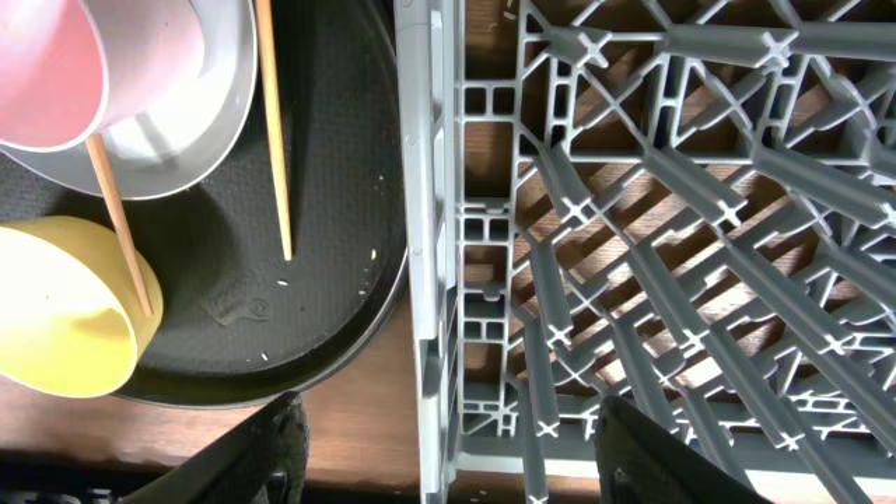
Input: sideways offset the pink cup vs gripper
Report lengths in millimetres. No need to be exact.
Output: left by 127
Input: The chopstick at x=114, y=209: nearer than 380 mm to the end effector's fingertips?
Output: Yes
Input: Does the glossy yellow bowl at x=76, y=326 lie left or right of the jaws?
Output: left
Input: How far away along the pointing direction is the glossy yellow bowl from the gripper fingertips? Report lengths in millimetres. No need to be exact. Number only.
Output: 192
Input: What is the remaining forward travel for the fingers to reach the pink cup? Report lengths in millimetres. No need to be exact. Number only.
Output: 106
